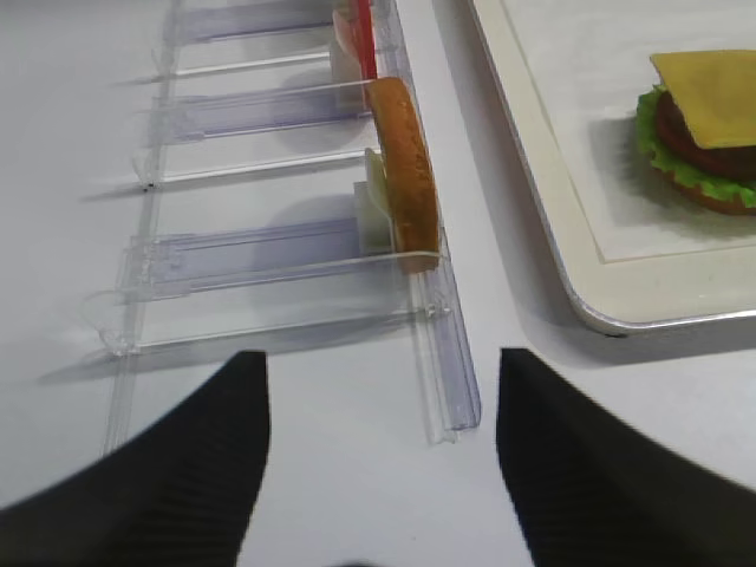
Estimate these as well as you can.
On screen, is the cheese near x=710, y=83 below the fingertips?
No.
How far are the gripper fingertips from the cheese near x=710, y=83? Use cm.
The gap is 30.8 centimetres.
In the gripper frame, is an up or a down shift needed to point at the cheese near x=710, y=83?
Move the gripper up.
